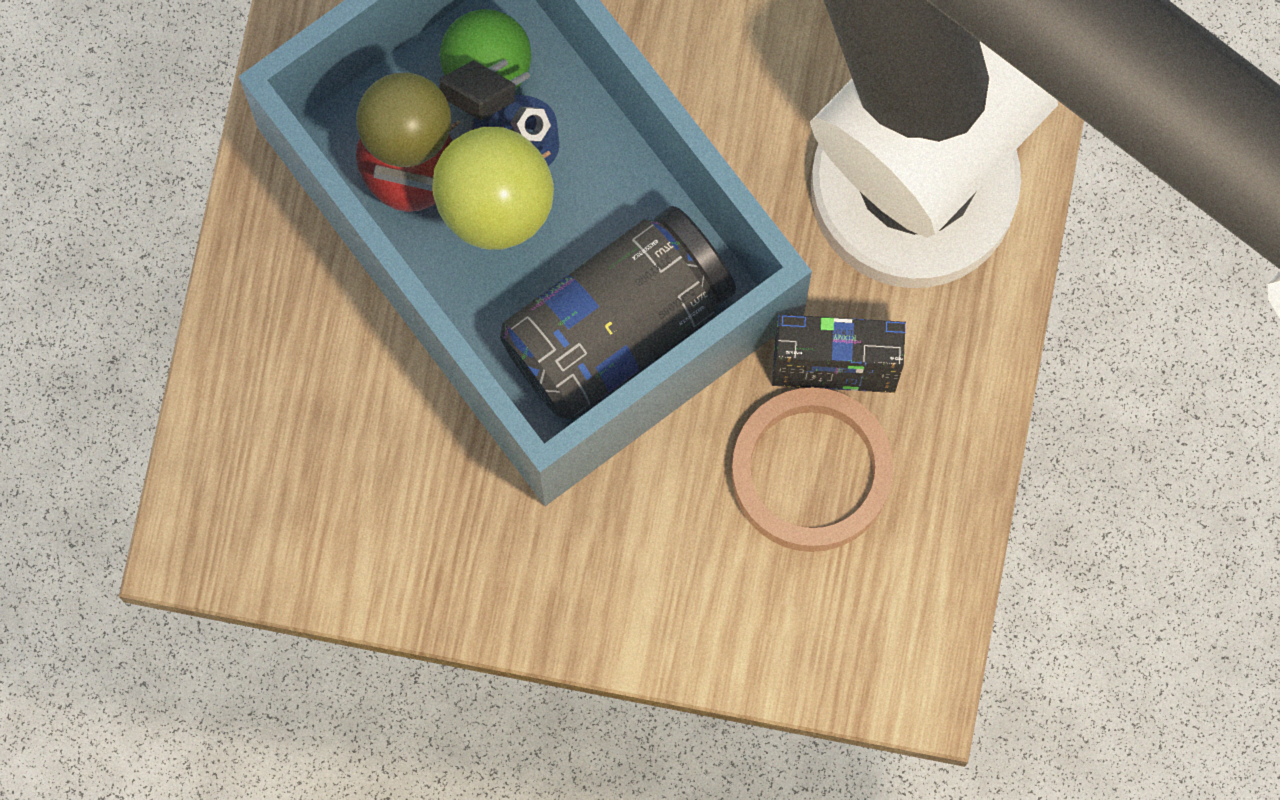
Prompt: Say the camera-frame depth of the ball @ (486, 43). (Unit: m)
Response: 2.42 metres

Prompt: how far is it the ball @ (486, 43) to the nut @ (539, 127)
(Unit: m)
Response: 0.07 metres

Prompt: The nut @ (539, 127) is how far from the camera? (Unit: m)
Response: 2.39 metres

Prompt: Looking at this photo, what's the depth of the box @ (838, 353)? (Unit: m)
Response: 2.36 metres

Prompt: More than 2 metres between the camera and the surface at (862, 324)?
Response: yep

